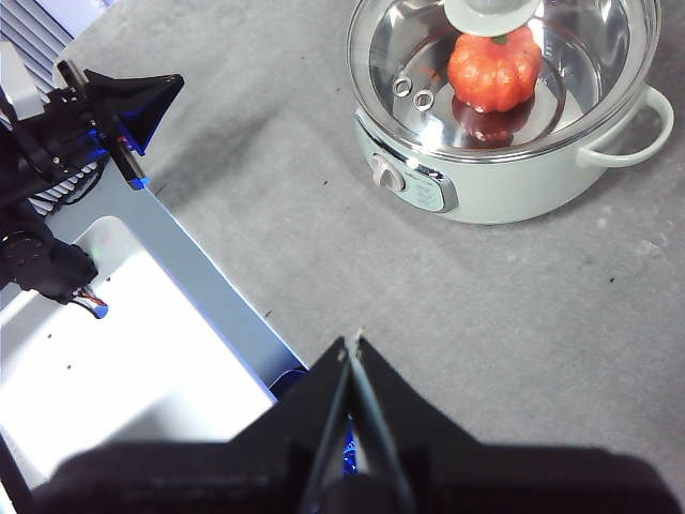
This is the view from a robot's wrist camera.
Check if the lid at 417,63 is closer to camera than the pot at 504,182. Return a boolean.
false

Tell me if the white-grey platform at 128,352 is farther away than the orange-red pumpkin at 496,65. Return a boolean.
true

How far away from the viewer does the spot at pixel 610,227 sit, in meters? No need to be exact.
0.45 m

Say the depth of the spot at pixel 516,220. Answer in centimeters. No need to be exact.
44 cm

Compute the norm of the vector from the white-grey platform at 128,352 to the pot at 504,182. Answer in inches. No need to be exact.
17 in

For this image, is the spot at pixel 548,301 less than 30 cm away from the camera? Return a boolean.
false

